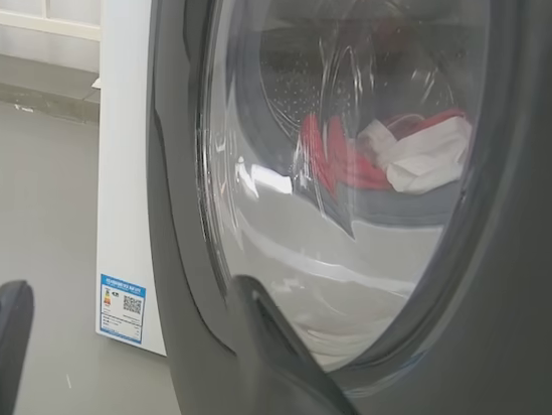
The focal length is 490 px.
The point at <35, 99> appears at a camera distance of 1.34 m.
When the point at <128, 328> and the point at <78, 127> are compared by camera distance, the farther is the point at <78, 127>.
In this image, the depth of the point at <15, 271> is roughly 0.82 m.
